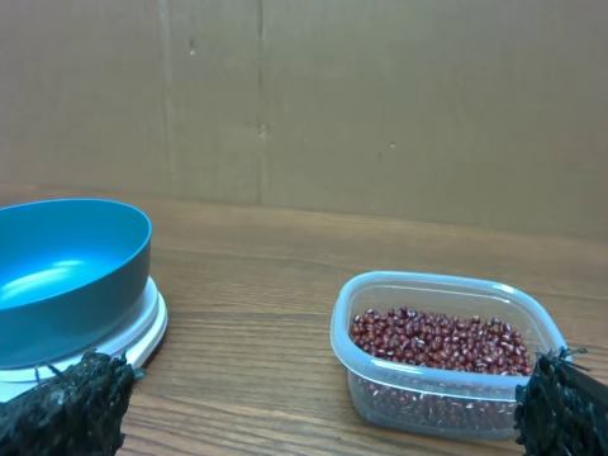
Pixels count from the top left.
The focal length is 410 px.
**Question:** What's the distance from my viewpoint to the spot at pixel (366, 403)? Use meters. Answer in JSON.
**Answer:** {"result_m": 0.283}

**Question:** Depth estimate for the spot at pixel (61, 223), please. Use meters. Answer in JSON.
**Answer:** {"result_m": 0.391}

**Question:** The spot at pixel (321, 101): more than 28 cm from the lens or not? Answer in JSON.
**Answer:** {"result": true}

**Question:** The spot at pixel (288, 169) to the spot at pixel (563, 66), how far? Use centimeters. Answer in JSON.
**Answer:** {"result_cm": 39.5}

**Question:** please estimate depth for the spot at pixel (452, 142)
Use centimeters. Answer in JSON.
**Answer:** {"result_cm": 56.6}

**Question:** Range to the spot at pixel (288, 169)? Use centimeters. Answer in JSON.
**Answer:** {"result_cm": 62.7}

